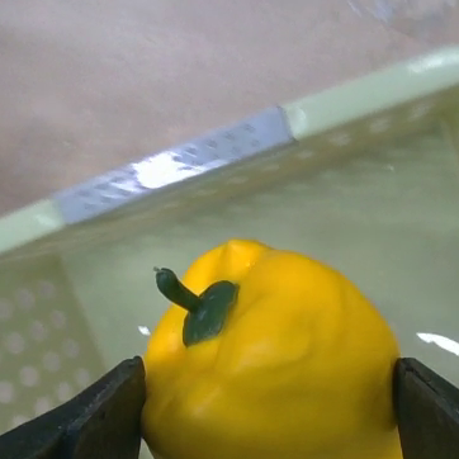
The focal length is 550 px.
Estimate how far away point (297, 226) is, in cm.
25.1
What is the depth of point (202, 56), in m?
0.242
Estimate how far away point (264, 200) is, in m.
0.250
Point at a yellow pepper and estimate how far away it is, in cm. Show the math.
Location: (270, 434)
Opposite edges: (147, 395), (392, 395)
Span in the image = 392 - 147 = 245 px
Real span ≈ 5.9 cm
Distance from the camera = focal length · real span / span in the image = 550 · 5.9 / 245 = 13.2 cm
